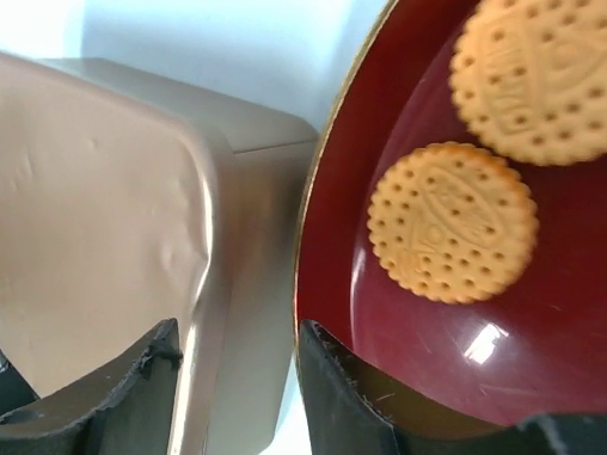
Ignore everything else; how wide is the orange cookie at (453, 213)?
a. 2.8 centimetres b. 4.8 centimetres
b.
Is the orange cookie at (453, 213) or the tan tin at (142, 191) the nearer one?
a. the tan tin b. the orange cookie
b.
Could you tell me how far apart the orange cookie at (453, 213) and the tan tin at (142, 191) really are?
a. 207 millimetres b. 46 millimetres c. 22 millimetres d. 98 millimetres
d.
